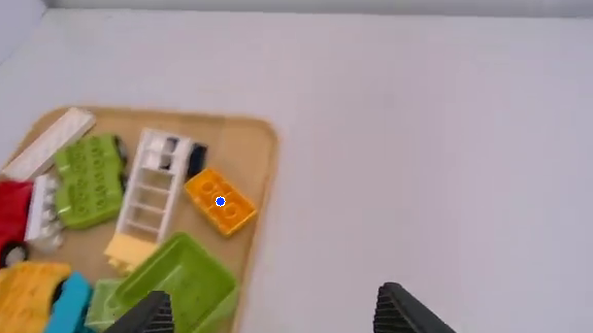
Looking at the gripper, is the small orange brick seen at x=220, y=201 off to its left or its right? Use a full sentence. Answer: For alignment with the small orange brick seen at x=220, y=201, the direction of travel is left.
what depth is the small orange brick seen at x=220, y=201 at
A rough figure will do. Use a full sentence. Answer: Relative to the camera, the small orange brick seen at x=220, y=201 sits at a depth of 338 millimeters.
